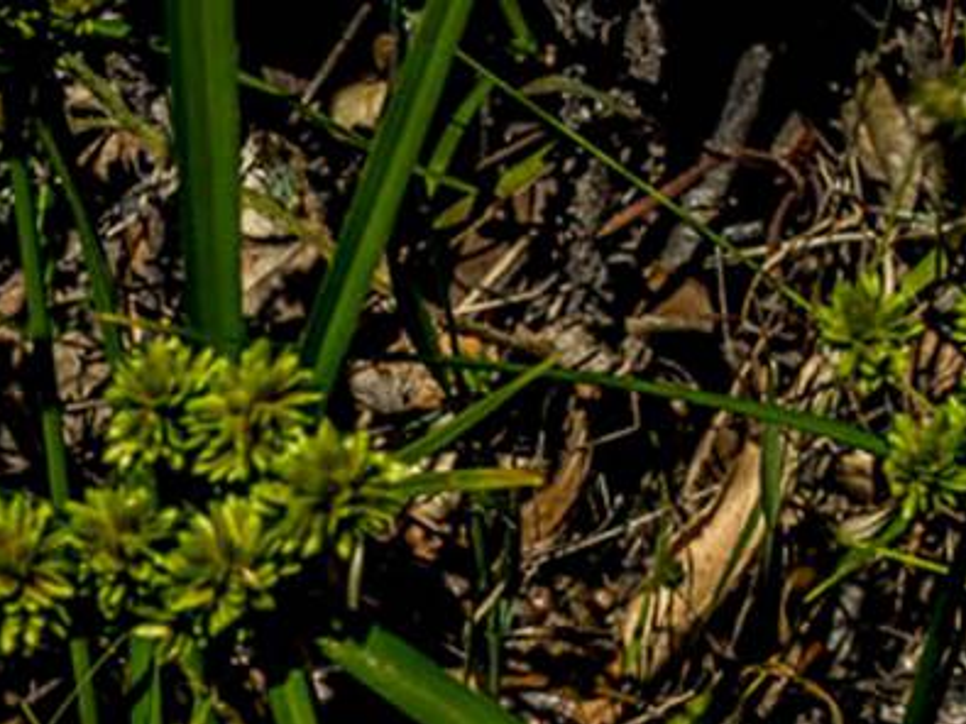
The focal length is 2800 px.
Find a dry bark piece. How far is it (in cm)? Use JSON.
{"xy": [698, 571], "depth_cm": 56.3}
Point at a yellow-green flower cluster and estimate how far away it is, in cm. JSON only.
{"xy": [182, 505], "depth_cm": 38.6}
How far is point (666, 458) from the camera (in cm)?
57.1
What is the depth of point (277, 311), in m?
0.596
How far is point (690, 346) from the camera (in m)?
0.577
